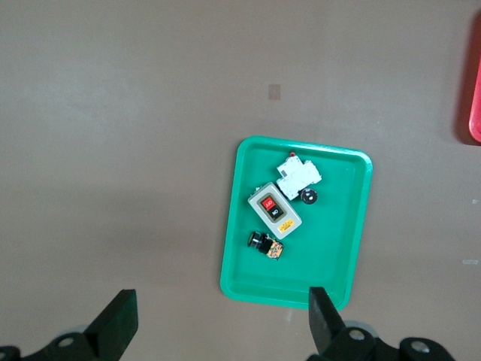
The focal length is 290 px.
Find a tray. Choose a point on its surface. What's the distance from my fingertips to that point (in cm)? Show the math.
Where the fingertips would meet: at (224, 294), depth: about 16.4 cm
Tray: at (319, 255), depth: about 60.1 cm
Ahead = object depth - fingertip depth = 60.1 - 16.4 = 43.7 cm
Right of the fingertips: about 16.9 cm
Down from the fingertips: about 8.6 cm
Total distance = sqrt(ahead^2 + right^2 + down^2) = sqrt(43.7^2 + 16.9^2 + 8.6^2) = 47.6 cm
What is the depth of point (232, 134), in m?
0.580
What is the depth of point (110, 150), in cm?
58.6
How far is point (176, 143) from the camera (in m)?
0.583
